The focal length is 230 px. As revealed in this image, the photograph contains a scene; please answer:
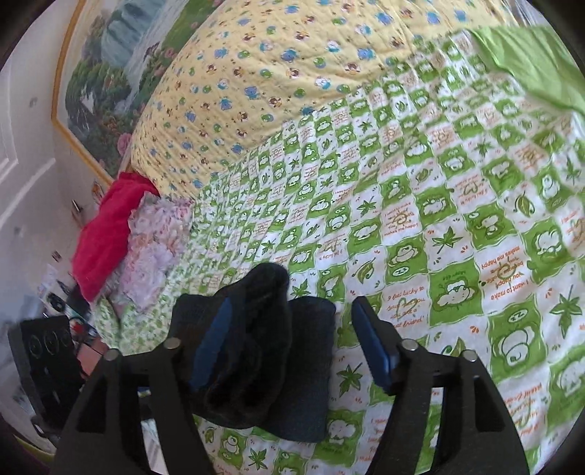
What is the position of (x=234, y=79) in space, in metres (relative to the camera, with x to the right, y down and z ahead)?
(-0.132, -0.379, 0.417)

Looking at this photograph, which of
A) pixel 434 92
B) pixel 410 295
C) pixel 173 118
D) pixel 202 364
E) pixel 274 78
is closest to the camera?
pixel 202 364

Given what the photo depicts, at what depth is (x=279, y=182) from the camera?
0.450 meters

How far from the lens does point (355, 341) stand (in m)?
0.159

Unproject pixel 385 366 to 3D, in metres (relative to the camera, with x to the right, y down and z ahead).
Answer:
(0.034, 0.045, 0.066)

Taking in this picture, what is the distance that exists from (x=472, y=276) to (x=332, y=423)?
146 millimetres

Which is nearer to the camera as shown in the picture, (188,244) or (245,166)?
(245,166)

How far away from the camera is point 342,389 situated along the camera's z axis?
0.138 meters

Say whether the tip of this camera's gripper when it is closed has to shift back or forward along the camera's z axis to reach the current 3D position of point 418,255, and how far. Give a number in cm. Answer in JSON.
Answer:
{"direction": "forward", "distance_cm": 3.3}

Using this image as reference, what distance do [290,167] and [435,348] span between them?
406mm

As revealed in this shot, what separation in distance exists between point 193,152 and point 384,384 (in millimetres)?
711

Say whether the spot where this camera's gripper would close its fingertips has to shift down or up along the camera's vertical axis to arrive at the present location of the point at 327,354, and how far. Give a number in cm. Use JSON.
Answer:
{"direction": "down", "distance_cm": 5.3}

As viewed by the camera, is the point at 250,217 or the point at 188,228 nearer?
the point at 250,217

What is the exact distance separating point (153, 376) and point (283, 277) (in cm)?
10.0

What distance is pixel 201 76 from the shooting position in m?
0.419

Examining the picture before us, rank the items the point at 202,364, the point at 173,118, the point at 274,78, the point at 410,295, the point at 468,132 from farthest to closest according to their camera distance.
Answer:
the point at 173,118
the point at 274,78
the point at 468,132
the point at 410,295
the point at 202,364

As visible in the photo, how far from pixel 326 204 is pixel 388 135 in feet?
0.508

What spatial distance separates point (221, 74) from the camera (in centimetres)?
41.0

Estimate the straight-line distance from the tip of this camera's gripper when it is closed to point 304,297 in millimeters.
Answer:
58

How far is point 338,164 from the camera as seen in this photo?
35.9 centimetres

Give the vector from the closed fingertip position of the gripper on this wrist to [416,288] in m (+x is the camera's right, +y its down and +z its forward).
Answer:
(0.093, 0.000, 0.018)

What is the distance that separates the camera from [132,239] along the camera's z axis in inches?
25.26

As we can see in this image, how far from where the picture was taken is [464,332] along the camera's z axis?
0.099 metres

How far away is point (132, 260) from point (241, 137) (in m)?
0.541

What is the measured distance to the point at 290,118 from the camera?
47.6 centimetres

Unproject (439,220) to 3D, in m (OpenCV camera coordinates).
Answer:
(0.131, -0.017, 0.166)

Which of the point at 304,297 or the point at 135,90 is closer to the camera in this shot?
the point at 304,297
